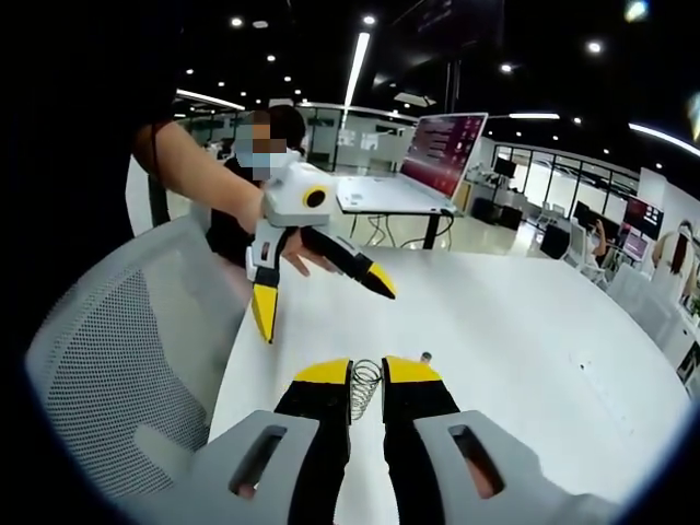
What's the distance from my viewpoint to the laptop at (438,153)? -> Depth: 0.55 meters.
What's the distance from my viewpoint to point (481,181)? -> Depth: 4.59 meters.
What's the distance from my viewpoint to point (518,278)? -> Depth: 0.56 meters.
What's the distance from my viewpoint to point (509,244)? -> Depth: 3.49 meters.
What's the distance from my viewpoint to point (549,214)? -> Depth: 3.96 meters.
What's the distance from my viewpoint to point (293,395)? -> Depth: 0.07 meters.
